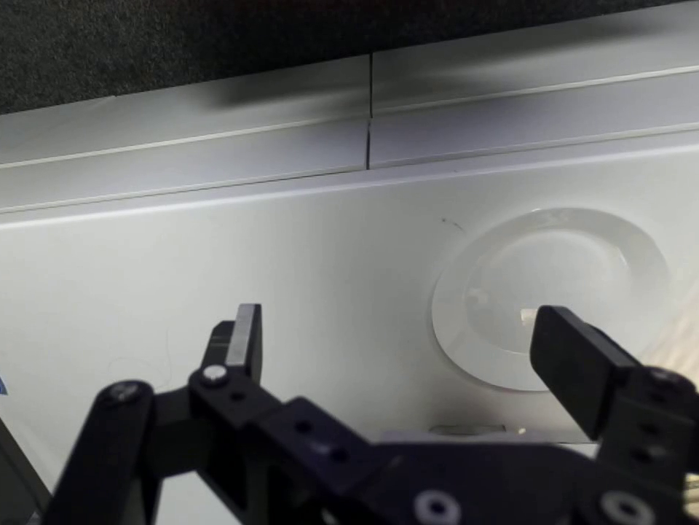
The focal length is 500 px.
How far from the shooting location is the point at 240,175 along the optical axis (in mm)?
479

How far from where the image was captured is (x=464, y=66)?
799 mm

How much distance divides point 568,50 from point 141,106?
2.500 ft

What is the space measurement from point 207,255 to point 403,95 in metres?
0.378

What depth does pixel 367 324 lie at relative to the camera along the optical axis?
0.487 meters

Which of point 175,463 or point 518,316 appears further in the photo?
point 518,316

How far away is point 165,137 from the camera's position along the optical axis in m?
0.679

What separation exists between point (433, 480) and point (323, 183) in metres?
0.364

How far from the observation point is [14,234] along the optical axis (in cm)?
45.7

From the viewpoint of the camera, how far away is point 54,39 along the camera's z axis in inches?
44.90

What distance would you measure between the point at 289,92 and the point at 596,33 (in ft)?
1.686

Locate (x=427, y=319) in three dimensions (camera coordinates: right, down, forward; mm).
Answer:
(72, 54, 480)

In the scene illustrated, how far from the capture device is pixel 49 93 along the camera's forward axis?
1.210 metres

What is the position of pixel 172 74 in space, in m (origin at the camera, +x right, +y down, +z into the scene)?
(-0.425, -0.454, 1.162)

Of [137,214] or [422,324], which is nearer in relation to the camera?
[137,214]

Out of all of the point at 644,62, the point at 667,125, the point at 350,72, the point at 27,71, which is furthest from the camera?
the point at 27,71

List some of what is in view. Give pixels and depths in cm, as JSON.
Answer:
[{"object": "tabletop", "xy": [304, 276], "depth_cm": 46.3}, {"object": "dark floor", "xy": [165, 44], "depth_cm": 112.9}, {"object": "white plate", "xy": [522, 270], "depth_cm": 44.6}]

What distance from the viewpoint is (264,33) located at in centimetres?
110.1
